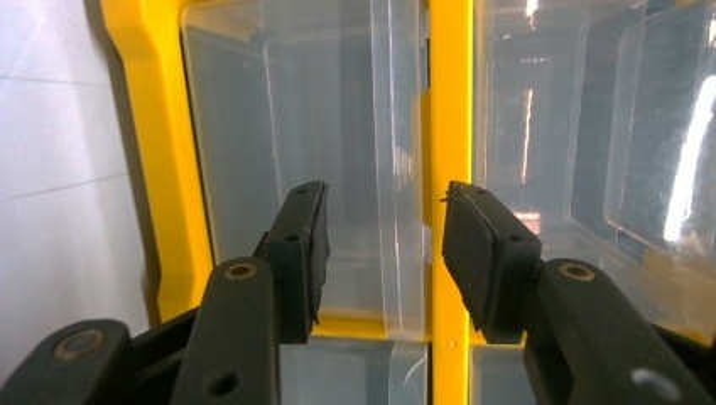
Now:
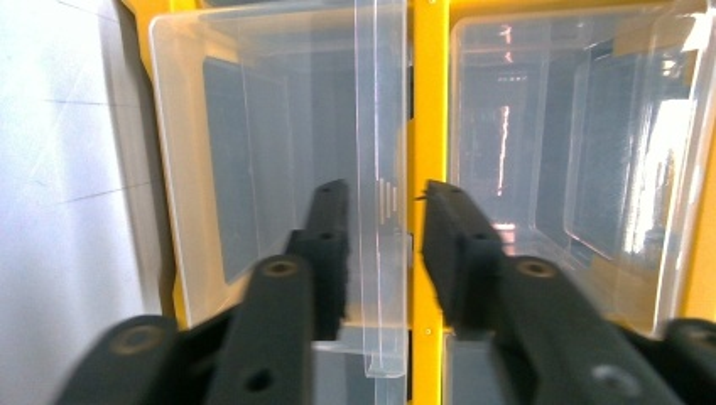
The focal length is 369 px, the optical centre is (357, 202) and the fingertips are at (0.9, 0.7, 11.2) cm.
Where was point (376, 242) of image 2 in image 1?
[395, 242]
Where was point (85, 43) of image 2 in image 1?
[34, 6]
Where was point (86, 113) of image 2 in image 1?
[38, 92]
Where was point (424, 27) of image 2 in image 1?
out of view
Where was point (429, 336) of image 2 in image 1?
[451, 349]
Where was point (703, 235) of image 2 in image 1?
out of view
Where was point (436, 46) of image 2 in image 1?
[459, 8]
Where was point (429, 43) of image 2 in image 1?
[450, 6]
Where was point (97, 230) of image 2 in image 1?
[60, 229]
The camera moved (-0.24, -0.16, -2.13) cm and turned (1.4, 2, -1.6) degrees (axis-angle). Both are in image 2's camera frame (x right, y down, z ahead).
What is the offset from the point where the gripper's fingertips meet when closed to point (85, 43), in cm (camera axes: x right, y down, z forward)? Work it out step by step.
Same point in image 1: (34, 6)
Lens distortion: small
With the camera's turn undone = (34, 6) rotated by (-1.4, -2, 1.6) degrees = (21, 2)
Parallax in x = 21 - 85 = -64 px
Pixels from centre = 21 - 357 = -336 px
Depth = (focal length × move right - pixels from centre × move ahead) / parallax = (369 × (-0.24) - (-336) × (-2.13)) / (-64) = (-88.56 - 715.68) / (-64) = -804.24 / (-64) = 12.6 cm
Right of the camera = (x - centre x) × depth / focal length = (85 - 357) × 12.6 / 369 = -9.3 cm
Down from the camera = (y - centre y) × depth / focal length = (43 - 202) × 12.6 / 369 = -5.4 cm
From the fingertips = (right, down, depth) - fingertips = (-9.3, -5.4, 12.6) - (0.9, 0.7, 11.2) = (-10.2, -6.1, 1.4) cm
Between the fingers? no
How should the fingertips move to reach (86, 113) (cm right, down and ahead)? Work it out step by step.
Same point in image 1: (38, 92)
Lens distortion: small
With the camera's turn undone = (38, 92) rotated by (-1.4, -2, 1.6) degrees = (20, 89)
Parallax in x = 20 - 86 = -66 px
Pixels from centre = 20 - 357 = -337 px
Depth = (focal length × move right - pixels from centre × move ahead) / parallax = (369 × (-0.24) - (-337) × (-2.13)) / (-66) = (-88.56 - 717.81) / (-66) = -806.37 / (-66) = 12.2 cm
Right of the camera ≈ -9.1 cm
Down from the camera ≈ -3.0 cm
From the fingertips = (right, down, depth) - fingertips = (-9.1, -3.0, 12.2) - (0.9, 0.7, 11.2) = (-10.0, -3.7, 1.0) cm
Between the fingers? no
